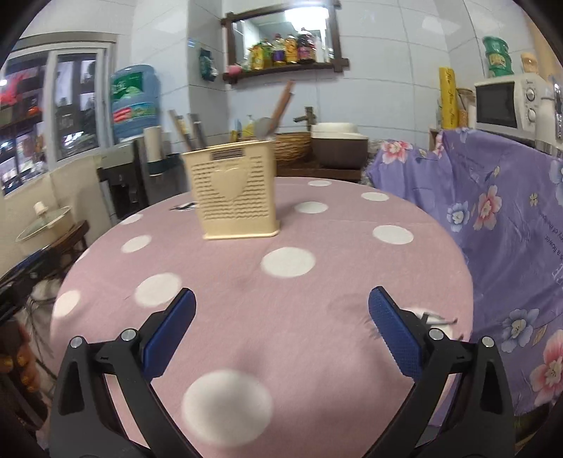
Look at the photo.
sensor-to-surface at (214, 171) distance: 31.1 cm
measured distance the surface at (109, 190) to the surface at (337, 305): 126.9 cm
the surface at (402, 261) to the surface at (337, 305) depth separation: 5.2 cm
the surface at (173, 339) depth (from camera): 7.8 cm
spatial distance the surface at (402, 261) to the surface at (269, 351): 21.0 cm
